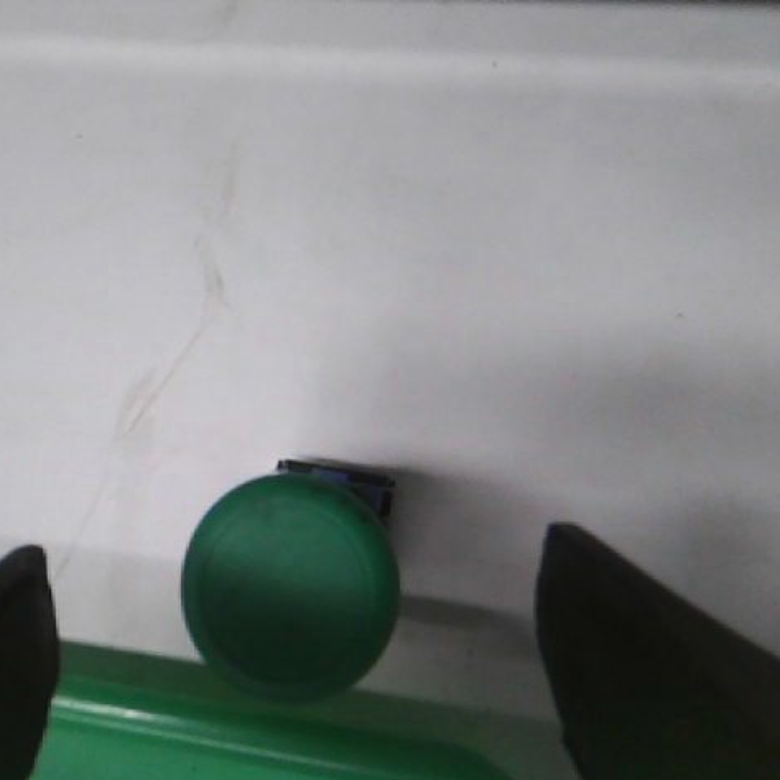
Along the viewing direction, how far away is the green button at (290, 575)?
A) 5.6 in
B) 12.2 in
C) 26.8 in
A
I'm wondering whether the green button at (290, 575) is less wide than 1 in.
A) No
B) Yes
A
